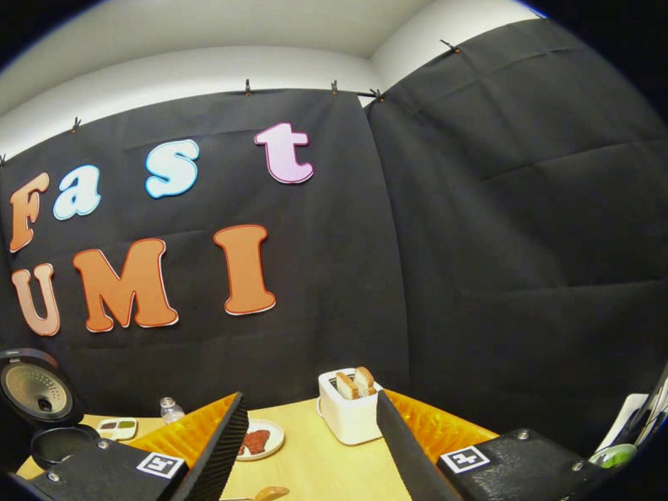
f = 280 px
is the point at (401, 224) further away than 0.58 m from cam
Yes.

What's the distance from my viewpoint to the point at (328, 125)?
Roughly 0.904 m.

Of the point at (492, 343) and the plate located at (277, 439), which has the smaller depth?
The plate located at (277, 439).

